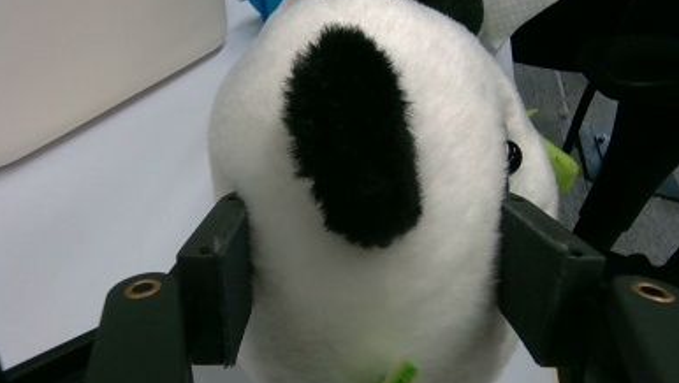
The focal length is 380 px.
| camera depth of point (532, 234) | 8 centimeters |
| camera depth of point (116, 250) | 22 centimeters |
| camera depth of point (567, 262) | 7 centimeters |
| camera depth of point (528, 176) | 11 centimeters |
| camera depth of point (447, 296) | 9 centimeters |
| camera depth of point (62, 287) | 21 centimeters |
